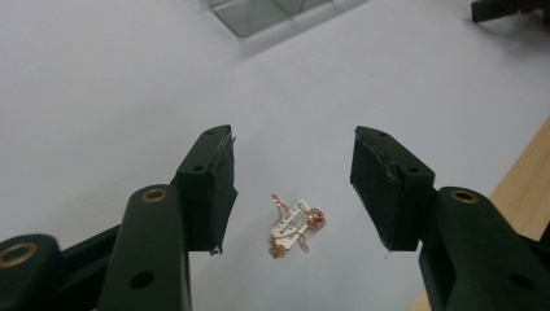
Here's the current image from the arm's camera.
Quick one: depth of the white tag seen at [292, 223]? Report lengths in inches. No need to be exact.
Answer:
About 7 in from the camera.
